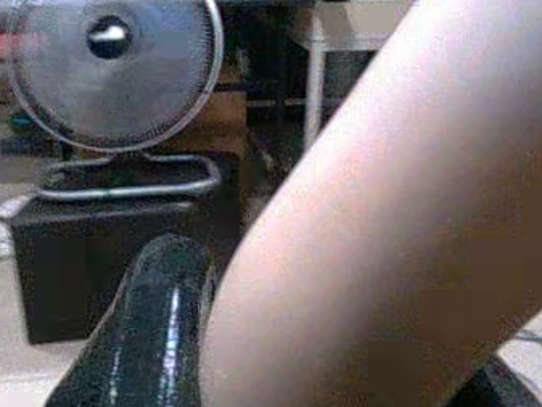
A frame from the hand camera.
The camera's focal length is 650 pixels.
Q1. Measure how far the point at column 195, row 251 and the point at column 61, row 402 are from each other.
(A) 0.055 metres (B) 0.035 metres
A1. B

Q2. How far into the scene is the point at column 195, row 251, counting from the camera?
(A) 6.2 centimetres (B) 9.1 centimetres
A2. B

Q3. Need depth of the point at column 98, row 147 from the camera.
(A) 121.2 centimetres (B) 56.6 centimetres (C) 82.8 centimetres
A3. A

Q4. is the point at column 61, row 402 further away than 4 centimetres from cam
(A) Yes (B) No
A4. A

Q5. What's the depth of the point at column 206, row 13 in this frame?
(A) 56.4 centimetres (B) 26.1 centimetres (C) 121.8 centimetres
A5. C

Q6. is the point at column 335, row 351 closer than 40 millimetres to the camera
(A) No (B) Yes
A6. A

